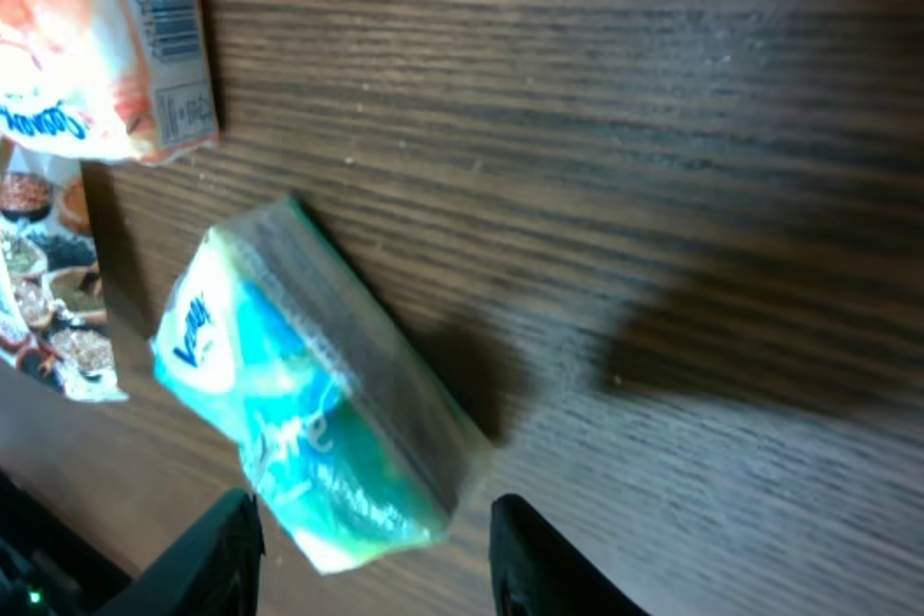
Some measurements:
- If a printed copy of the photo were rotated by 180 degrees once, where would the packet seen at (286,357) be, left or right?
- Right.
- From the viewpoint of someone looking out from the camera, is the packet seen at (286,357) on their right or left?
- Left.
